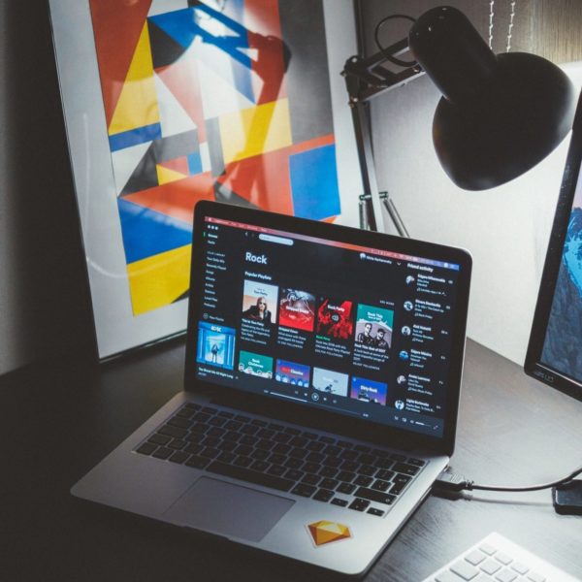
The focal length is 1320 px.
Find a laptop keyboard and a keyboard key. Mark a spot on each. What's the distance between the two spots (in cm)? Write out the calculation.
Laptop keyboard: pixel (283, 458), depth ≈ 130.6 cm
Keyboard key: pixel (250, 475), depth ≈ 128.4 cm
Gap across the image ≈ 3.5 cm
Depth gap = 130.6 - 128.4 = 2.2 cm
Distance = √(gap across the image² + depth gap²) = √(3.5² + 2.2²) = 4.1 cm
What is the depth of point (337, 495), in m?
1.254
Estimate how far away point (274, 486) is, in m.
1.270
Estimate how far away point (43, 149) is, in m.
1.489
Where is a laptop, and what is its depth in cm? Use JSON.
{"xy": [302, 391], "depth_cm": 136.5}
